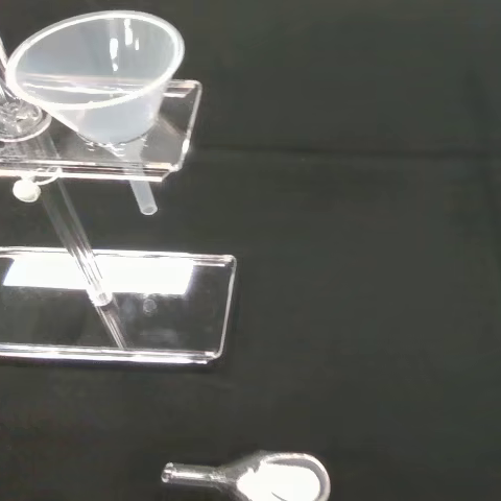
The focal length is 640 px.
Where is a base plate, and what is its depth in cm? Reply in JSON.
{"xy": [34, 310], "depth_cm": 49.8}
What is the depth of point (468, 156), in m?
0.617
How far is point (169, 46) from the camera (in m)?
0.341
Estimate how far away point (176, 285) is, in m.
0.514
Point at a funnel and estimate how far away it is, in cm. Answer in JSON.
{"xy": [97, 70], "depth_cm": 35.4}
